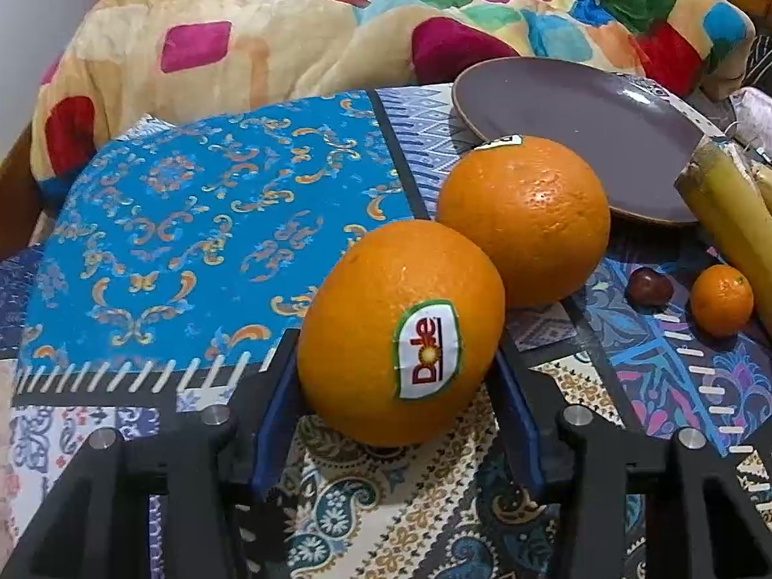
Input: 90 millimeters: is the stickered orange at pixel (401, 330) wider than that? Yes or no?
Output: No
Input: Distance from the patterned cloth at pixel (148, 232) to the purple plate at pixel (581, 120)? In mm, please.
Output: 278 millimeters
